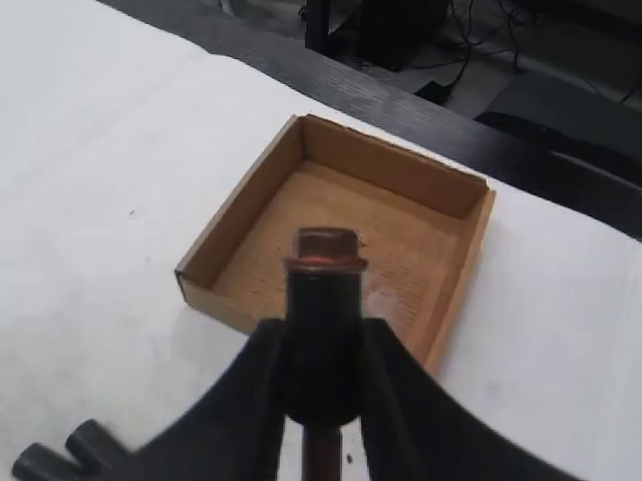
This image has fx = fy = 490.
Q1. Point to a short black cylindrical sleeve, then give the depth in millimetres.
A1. column 323, row 332, 109 mm

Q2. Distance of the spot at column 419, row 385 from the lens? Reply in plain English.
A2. From the lens, the spot at column 419, row 385 is about 86 mm away.

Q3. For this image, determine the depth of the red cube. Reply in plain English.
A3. I don't see a red cube.

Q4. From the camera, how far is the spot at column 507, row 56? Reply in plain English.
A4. In this image, the depth of the spot at column 507, row 56 is roughly 1600 mm.

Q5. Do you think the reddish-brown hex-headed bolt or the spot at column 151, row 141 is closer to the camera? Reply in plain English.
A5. Of the spot at column 151, row 141 and the reddish-brown hex-headed bolt, the one nearer the lens is the reddish-brown hex-headed bolt.

